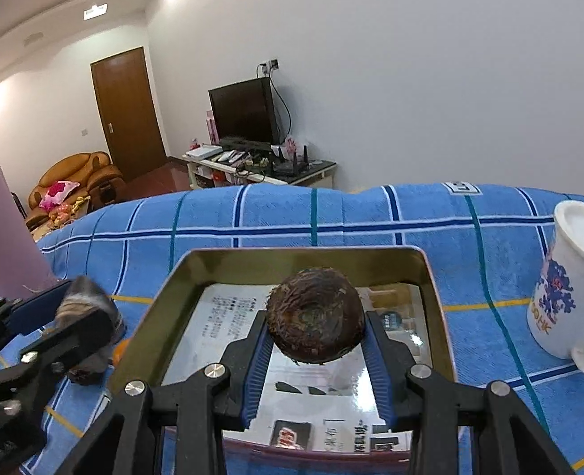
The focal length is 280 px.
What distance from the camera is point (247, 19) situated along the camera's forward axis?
1.444 meters

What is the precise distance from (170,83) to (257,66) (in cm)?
202.5

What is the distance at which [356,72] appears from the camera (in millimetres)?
1128

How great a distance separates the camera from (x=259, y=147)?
171.5 cm

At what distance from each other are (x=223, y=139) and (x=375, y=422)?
7.274 ft

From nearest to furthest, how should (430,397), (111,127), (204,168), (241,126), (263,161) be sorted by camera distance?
(430,397)
(263,161)
(241,126)
(204,168)
(111,127)

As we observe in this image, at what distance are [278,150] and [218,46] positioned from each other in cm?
127.3

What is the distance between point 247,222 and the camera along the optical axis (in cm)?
26.9

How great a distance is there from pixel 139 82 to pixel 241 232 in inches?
175.37

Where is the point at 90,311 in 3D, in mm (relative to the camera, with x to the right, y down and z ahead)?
(-88, 30, 92)

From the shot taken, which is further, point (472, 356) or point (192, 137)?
point (192, 137)

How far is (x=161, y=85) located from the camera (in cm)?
314.2

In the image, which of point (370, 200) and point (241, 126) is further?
point (241, 126)

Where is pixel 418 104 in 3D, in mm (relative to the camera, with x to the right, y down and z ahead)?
(524, -575, 983)

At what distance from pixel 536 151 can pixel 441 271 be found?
3.110 feet

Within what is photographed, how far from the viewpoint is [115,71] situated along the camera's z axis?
290.6 cm

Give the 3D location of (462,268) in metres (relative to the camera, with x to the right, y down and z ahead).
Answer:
(0.148, 0.026, 0.206)

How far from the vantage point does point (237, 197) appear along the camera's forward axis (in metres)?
0.283

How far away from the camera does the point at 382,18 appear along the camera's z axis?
870 millimetres

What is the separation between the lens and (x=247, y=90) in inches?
61.99

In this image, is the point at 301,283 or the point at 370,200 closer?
the point at 301,283

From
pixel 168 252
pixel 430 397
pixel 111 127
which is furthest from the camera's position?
pixel 111 127

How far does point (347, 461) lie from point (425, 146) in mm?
1222
